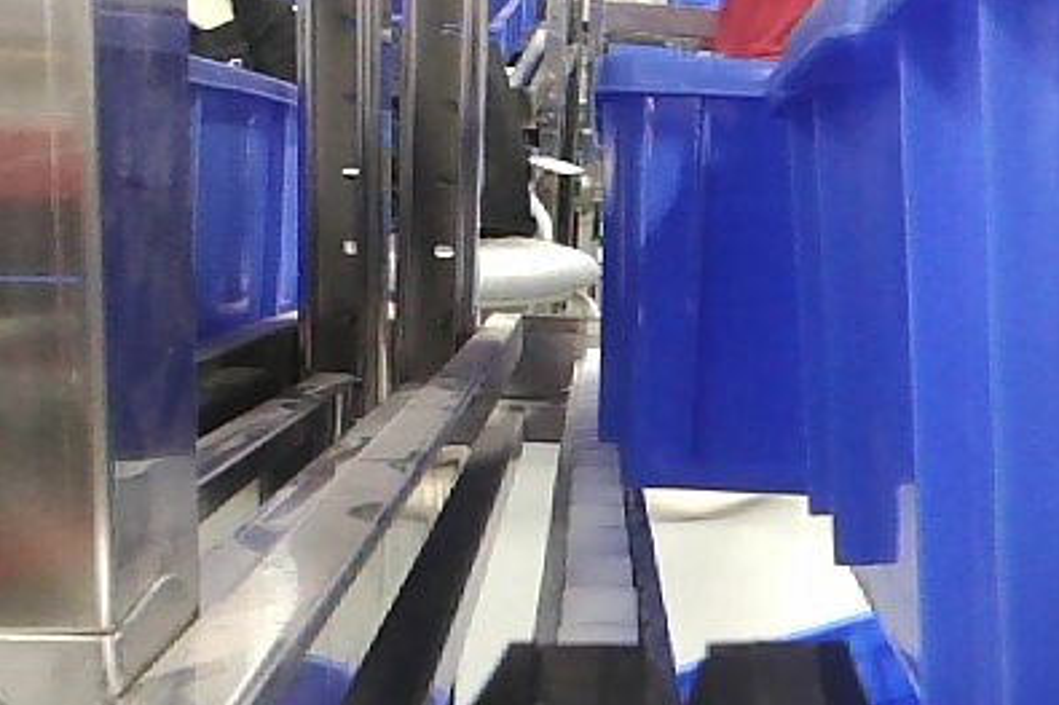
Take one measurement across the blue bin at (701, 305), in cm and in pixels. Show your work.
Real size ≈ 17.0 cm
Opposite edges: (699, 54), (703, 485)
Apparent size = √((703 - 699)² + (485 - 54)²) = 431 px
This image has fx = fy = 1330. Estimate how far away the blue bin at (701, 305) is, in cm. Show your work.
Depth = focal length × real size / apparent size = 1330 × 17.0 / 431 = 52.5 cm
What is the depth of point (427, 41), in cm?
92.3
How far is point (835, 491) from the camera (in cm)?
38.9
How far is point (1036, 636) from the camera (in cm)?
20.3
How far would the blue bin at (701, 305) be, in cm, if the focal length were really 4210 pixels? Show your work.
Depth = focal length × real size / apparent size = 4210 × 17.0 / 431 = 166.1 cm
